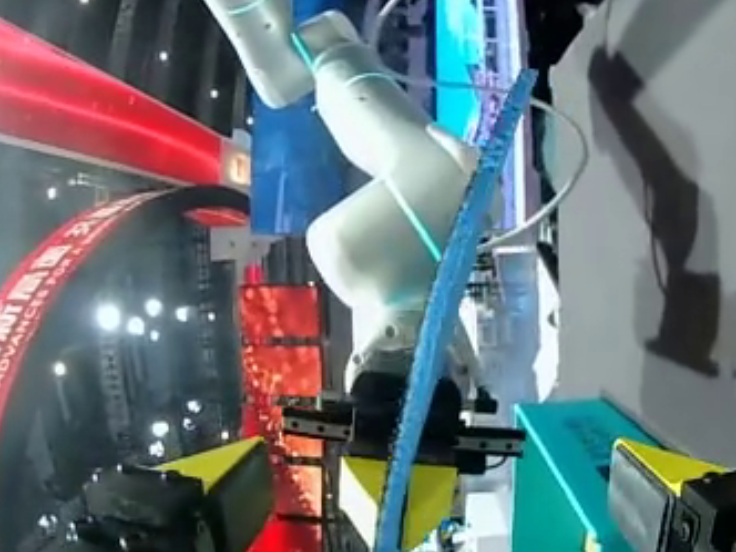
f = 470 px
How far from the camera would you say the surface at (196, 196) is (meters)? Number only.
5.21

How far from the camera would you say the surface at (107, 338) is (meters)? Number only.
4.27

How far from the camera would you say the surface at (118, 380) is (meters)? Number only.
4.39

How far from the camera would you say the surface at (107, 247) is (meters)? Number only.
4.25

